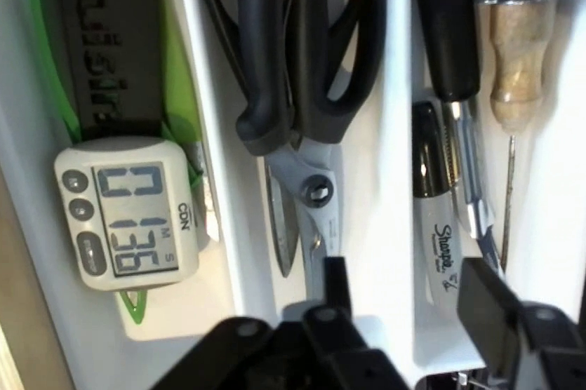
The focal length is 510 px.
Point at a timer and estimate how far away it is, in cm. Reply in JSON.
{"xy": [119, 172], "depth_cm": 25.6}
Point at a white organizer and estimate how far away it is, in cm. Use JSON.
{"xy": [119, 362], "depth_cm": 31.7}
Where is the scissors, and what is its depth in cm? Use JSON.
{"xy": [285, 46], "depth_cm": 23.4}
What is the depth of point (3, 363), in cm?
23.2
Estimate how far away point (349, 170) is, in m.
0.292
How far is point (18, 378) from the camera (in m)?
0.237
